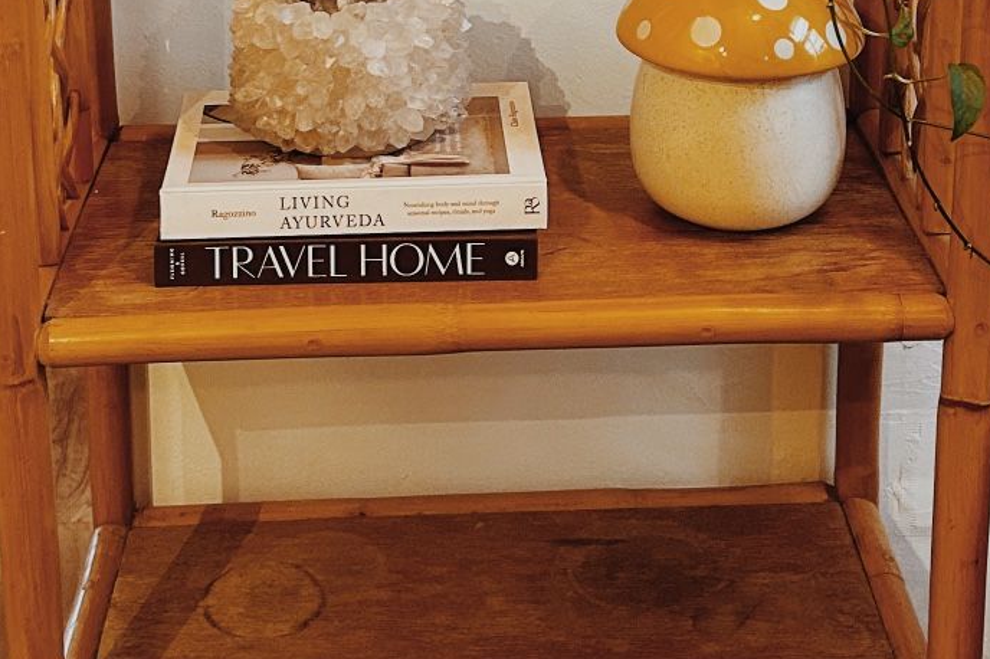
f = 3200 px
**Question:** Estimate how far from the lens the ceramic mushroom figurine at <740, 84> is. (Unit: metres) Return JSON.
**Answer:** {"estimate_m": 2.37}

